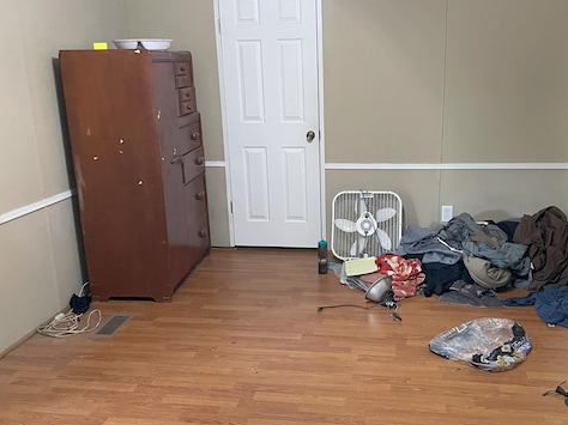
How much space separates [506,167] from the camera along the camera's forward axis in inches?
151

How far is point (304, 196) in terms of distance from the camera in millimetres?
4220

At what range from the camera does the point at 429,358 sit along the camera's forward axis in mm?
2710

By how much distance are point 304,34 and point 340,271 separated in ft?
5.74

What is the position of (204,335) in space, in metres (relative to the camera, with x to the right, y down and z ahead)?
(-0.45, 0.70, 3.07)

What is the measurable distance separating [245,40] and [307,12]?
0.51 meters

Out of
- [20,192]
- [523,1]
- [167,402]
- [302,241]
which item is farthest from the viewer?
[302,241]

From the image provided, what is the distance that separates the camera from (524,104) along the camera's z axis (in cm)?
373

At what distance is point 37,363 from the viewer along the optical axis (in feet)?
9.36

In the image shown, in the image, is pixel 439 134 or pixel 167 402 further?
pixel 439 134

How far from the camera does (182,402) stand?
247 centimetres

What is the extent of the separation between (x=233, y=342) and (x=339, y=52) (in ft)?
7.23

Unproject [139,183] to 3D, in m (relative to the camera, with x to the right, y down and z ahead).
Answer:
(-0.88, -0.18, 3.34)

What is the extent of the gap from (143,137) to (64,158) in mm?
548

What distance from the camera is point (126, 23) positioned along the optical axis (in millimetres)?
4122

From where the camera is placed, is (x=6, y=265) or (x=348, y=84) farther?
(x=348, y=84)

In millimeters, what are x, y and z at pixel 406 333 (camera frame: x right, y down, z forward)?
(693, 682, 2979)

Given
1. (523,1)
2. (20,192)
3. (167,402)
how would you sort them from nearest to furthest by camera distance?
(167,402), (20,192), (523,1)

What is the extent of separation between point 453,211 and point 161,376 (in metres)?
2.43

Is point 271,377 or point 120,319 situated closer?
point 271,377

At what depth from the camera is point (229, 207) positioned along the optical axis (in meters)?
4.35

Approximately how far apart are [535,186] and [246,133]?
220cm

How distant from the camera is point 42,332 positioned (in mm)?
3146
